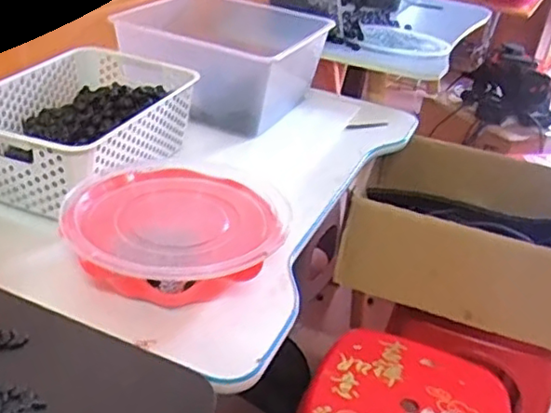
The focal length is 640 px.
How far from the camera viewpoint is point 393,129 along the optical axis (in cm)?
112.0

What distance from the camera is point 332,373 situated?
89.7 cm

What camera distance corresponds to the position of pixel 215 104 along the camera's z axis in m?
1.013

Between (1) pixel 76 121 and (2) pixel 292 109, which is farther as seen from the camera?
(2) pixel 292 109

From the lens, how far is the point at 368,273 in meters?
1.016

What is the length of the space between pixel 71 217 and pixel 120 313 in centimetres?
11.0

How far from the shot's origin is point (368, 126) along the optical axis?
3.689 feet

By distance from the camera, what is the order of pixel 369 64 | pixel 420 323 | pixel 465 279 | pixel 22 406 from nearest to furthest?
pixel 22 406, pixel 465 279, pixel 420 323, pixel 369 64

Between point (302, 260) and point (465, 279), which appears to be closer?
point (465, 279)

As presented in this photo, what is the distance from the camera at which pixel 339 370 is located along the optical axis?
905 mm

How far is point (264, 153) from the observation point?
0.967 metres

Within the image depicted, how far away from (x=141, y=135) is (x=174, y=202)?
12.7 cm

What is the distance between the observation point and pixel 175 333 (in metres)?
0.619

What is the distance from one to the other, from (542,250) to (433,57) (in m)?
0.542

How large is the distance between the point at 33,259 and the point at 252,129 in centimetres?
42.3

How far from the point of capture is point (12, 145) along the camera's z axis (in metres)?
0.705

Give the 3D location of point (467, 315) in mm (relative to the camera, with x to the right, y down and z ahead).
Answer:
(290, 165, 971)

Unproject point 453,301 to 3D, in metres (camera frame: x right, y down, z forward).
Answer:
(0.269, 0.144, 0.969)

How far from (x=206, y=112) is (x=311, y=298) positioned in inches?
30.73

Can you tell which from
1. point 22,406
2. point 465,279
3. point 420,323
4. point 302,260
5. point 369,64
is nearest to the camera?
point 22,406

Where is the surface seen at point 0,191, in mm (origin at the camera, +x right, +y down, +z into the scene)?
(-336, -19, 765)

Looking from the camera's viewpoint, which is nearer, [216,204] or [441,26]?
[216,204]

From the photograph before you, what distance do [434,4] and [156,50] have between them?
98.1cm
